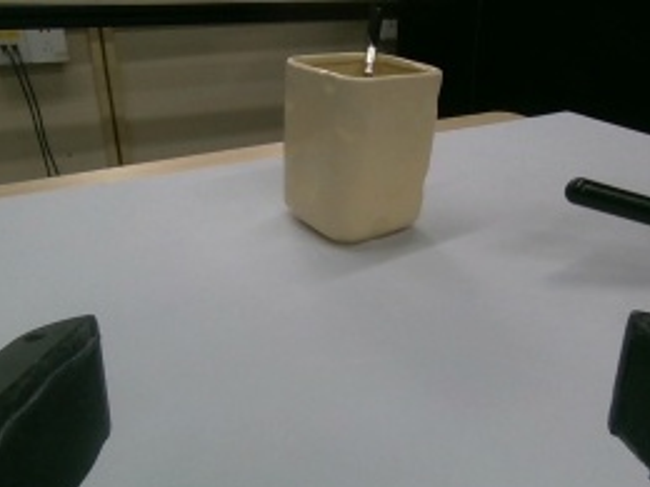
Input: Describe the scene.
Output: A cream, squarish cup with a thin dark-handled item in it stands on a white tabletop. A black rod-like object enters from the right, and dark gripper fingers show at the lower left and right edges. Behind the table are a beige panelled surface, a white socket with dark cables, and a dark area.
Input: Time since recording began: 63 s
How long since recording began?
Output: 63 seconds
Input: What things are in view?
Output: A cream cup holding a thin dark-handled item, a white table, a black rod-like object, dark gripper fingers, and a white socket with cables.
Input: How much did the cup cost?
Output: I can't tell the cup's price from the photo.
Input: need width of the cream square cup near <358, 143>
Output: about 96 mm
